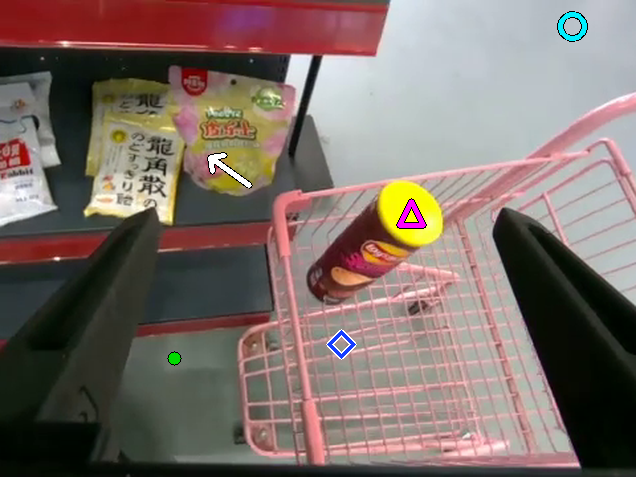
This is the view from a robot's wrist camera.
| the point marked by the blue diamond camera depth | 46.1 inches |
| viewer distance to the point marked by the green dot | 42.1 inches |
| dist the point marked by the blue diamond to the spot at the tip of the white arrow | 27.6 inches |
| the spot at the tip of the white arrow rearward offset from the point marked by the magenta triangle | 8.9 inches |
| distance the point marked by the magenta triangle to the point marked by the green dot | 33.6 inches |
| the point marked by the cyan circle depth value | 82.4 inches |
